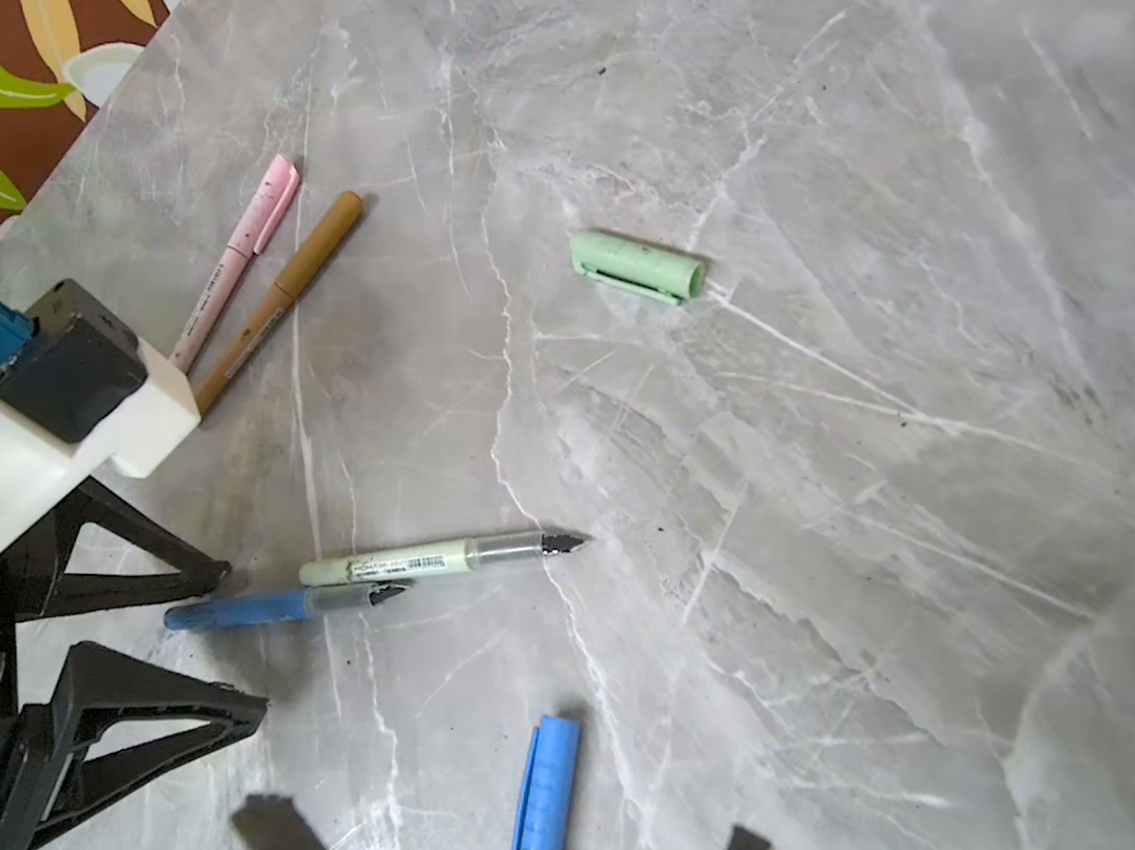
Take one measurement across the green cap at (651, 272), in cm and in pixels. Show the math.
Physical size ≈ 5.5 cm
Opposite edges: (571, 248), (698, 286)
Size in the image = √((698 - 571)² + (286 - 248)²) = 133 px
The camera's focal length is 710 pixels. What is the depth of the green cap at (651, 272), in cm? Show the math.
Distance = focal length · physical size / size in the image = 710 · 5.5 / 133 = 29.4 cm
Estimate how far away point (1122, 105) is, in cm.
23.4
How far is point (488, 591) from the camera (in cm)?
27.0
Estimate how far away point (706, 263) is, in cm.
27.7
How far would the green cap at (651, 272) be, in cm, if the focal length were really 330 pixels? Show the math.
Distance = focal length · physical size / size in the image = 330 · 5.5 / 133 = 13.6 cm
